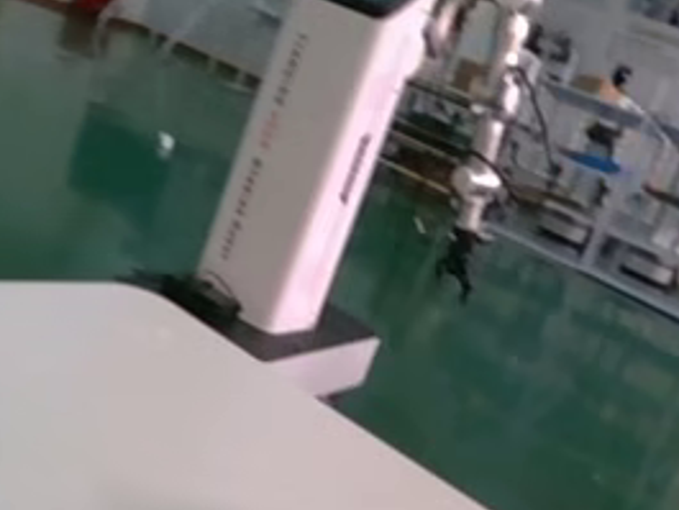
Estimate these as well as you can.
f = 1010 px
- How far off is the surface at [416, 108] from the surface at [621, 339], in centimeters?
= 153
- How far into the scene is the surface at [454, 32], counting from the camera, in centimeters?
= 245
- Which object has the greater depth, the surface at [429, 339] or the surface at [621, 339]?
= surface at [621, 339]
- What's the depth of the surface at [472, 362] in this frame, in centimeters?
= 331
